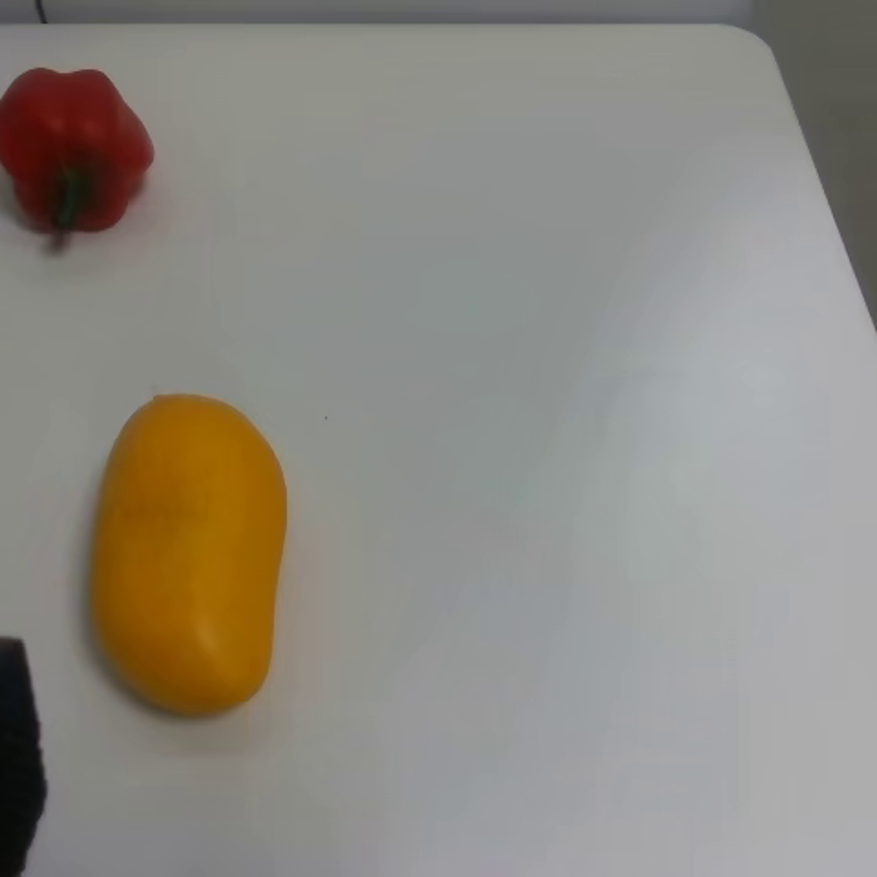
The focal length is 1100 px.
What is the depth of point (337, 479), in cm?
44.7
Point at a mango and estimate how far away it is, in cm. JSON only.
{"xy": [187, 554], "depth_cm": 36.4}
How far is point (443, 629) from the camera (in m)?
0.407
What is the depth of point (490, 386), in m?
0.480
